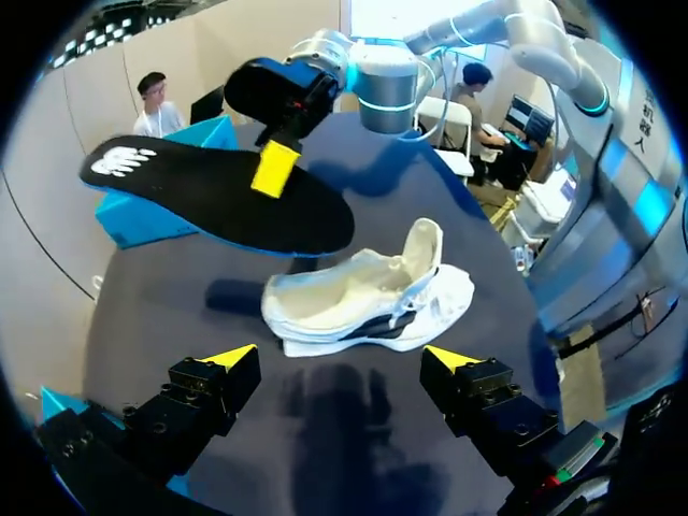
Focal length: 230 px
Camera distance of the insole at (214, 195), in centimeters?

12.7 centimeters

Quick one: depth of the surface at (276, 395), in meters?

0.252 meters

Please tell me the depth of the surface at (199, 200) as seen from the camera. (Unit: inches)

4.7 inches

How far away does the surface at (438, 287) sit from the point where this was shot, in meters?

0.279 meters

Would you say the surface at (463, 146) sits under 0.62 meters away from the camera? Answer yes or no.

no

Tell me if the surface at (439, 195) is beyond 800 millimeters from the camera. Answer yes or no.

no

